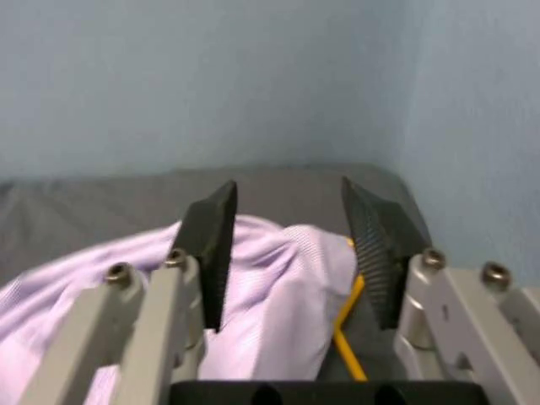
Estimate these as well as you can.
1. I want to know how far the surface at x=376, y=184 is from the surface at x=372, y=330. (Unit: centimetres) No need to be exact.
24 centimetres.
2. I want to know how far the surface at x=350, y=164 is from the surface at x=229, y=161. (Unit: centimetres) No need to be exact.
24 centimetres.
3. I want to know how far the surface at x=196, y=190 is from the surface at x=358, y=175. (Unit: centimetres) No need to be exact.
30 centimetres.
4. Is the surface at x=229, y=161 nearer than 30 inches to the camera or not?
Yes.
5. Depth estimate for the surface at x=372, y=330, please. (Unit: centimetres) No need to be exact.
32 centimetres.
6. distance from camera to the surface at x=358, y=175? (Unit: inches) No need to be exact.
20 inches.
